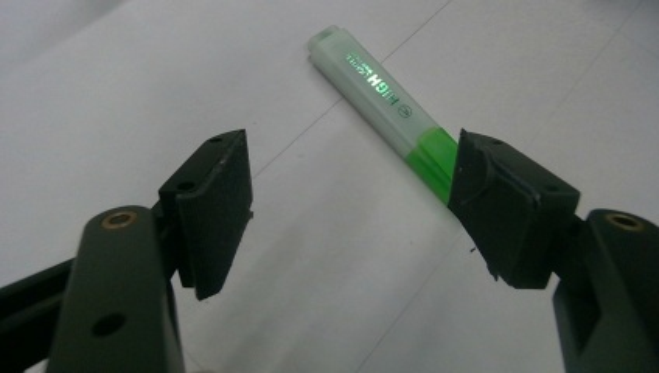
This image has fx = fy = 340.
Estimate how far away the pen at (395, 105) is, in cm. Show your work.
Physical size ≈ 2.4 cm
Edge pixels: (373, 126), (408, 93)
Size in the image = sqrt((408 - 373)^2 + (126 - 93)^2) = 48 px
Depth = focal length * physical size / size in the image = 340 * 2.4 / 48 = 17.0 cm
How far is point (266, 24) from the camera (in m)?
0.190
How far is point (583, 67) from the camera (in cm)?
20.0
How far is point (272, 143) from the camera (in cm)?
16.7
